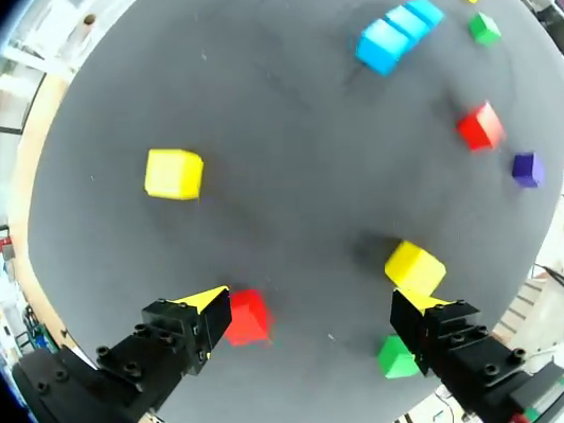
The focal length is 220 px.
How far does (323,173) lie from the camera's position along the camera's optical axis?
0.509ft

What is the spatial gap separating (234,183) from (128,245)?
0.12 meters

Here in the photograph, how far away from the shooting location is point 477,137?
12.5cm

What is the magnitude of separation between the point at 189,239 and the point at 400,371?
209 mm

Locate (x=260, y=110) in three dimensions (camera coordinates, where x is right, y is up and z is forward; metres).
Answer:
(-0.018, 0.075, 0.155)

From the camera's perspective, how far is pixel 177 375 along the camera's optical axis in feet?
0.17

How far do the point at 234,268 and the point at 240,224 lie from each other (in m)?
0.04

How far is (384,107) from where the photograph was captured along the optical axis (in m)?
0.15

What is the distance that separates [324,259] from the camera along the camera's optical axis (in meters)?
0.16

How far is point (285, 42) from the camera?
0.15m

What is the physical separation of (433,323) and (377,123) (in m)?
0.14

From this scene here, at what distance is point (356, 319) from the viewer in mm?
162

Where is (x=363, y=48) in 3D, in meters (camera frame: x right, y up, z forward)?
(0.058, 0.127, 0.131)

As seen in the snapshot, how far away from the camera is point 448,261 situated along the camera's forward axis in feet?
0.50

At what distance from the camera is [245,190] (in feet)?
0.53

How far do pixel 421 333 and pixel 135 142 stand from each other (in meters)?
0.24

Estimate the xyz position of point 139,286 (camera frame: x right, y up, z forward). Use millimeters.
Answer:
(-140, -71, 175)

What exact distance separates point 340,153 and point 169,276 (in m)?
0.17
